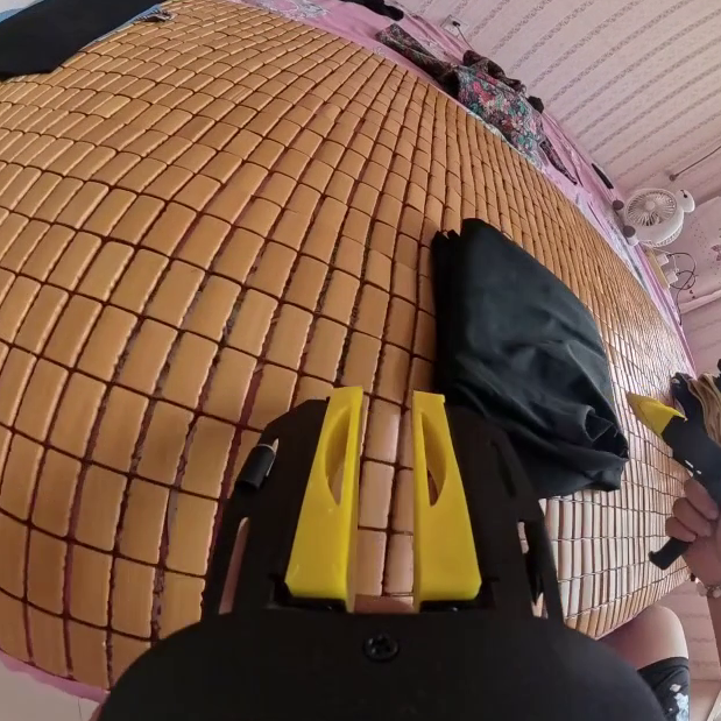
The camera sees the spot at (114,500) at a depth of 6.2 inches.
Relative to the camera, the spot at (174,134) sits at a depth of 10.8 inches.
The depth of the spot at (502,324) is 12.7 inches.
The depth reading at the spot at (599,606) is 11.6 inches.
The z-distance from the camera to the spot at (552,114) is 61.5 inches.
